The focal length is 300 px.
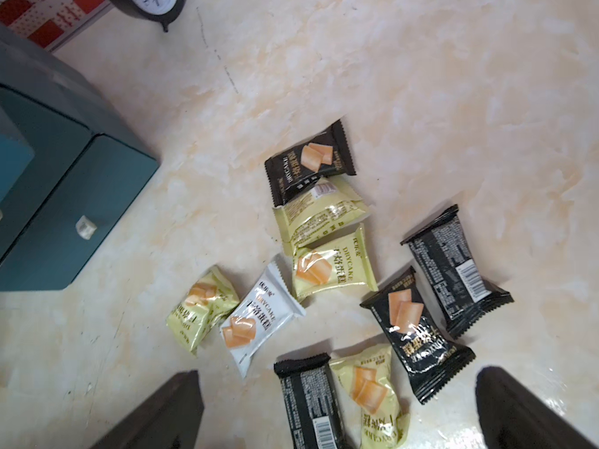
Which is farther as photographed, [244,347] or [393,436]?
[244,347]

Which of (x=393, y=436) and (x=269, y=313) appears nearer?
(x=393, y=436)

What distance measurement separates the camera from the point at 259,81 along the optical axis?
35.4cm

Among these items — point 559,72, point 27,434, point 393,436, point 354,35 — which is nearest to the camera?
point 393,436

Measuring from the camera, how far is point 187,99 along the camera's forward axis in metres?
0.39

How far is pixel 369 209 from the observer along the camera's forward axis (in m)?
0.27

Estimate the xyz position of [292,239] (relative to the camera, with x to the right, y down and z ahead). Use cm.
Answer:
(-0.4, 1.2, 26.7)

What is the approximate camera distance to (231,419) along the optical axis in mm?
287

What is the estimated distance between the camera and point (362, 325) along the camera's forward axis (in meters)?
0.26

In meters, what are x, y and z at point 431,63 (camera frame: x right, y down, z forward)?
(0.129, -0.146, 0.277)

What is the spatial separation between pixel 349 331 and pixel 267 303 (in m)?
0.08

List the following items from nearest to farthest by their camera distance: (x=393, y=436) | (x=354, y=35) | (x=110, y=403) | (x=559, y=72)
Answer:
(x=393, y=436) → (x=559, y=72) → (x=354, y=35) → (x=110, y=403)

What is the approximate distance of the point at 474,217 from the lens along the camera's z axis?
0.775 feet

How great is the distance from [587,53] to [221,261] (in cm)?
38.1

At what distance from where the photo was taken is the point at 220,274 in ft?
1.04

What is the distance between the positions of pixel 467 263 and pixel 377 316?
3.15 inches

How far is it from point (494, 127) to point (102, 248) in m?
0.45

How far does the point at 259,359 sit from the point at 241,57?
0.32 meters

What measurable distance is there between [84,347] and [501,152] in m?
0.48

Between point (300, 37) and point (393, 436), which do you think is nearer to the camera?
point (393, 436)

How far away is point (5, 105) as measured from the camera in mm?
254

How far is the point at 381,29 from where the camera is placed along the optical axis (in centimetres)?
30.6

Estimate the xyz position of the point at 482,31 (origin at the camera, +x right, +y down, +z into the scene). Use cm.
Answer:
(17.5, -17.1, 26.4)
